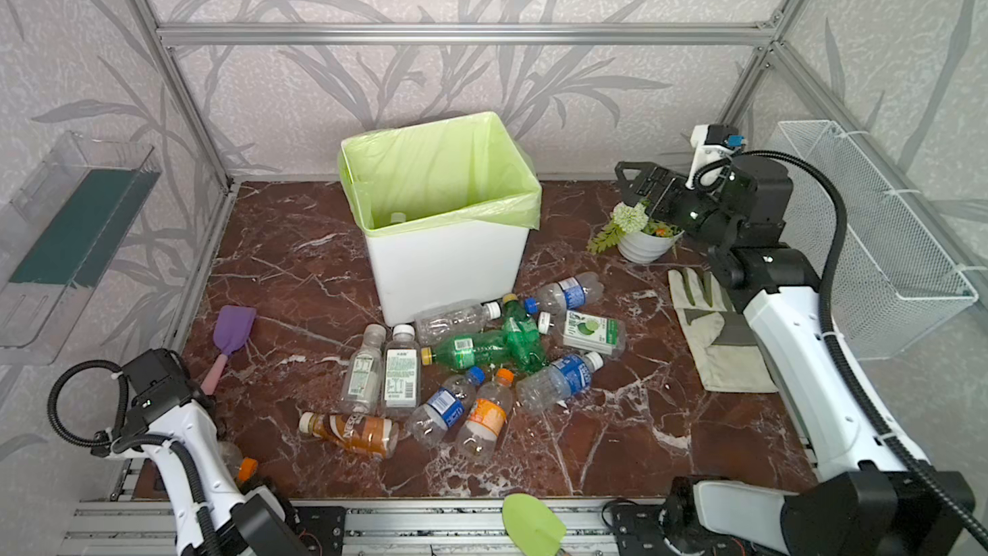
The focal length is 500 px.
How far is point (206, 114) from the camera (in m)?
1.125
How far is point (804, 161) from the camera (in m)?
0.621
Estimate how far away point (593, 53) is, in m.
1.031
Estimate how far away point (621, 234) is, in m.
0.979
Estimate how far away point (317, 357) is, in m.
0.942
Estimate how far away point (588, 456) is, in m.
0.827
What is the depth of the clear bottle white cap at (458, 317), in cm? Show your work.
Edge pixels: (415, 330), (501, 304)
Real size ≈ 17.4 cm
Size in the image = √((501 − 415)² + (330 − 304)²) = 90 px
Depth = focal length × real size ÷ size in the image = 500 × 17.4 ÷ 90 = 96.7 cm
